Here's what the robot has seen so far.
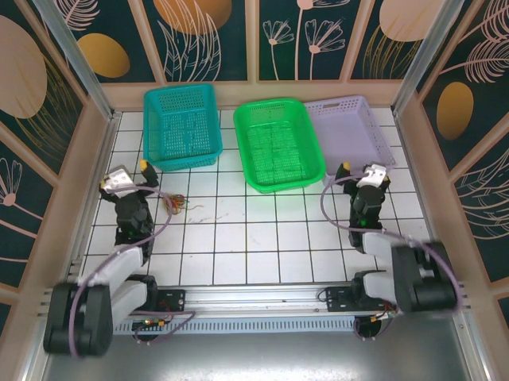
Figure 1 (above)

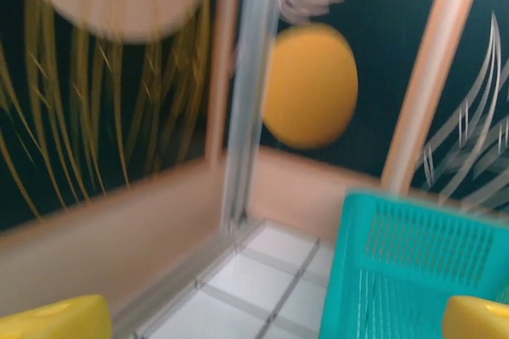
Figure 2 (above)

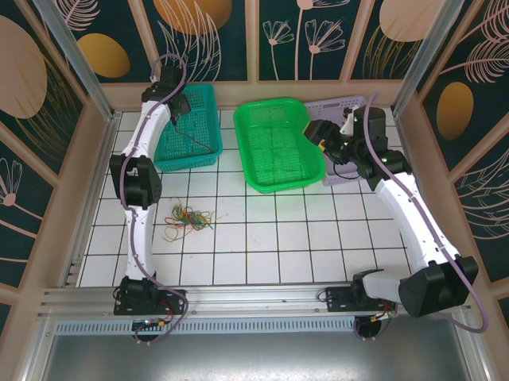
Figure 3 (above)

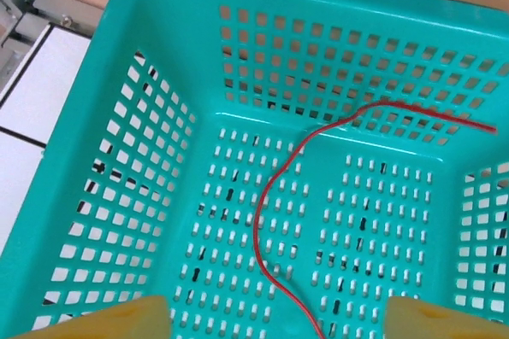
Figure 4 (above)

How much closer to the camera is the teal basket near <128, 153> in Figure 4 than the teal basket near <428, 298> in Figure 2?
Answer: 27 cm
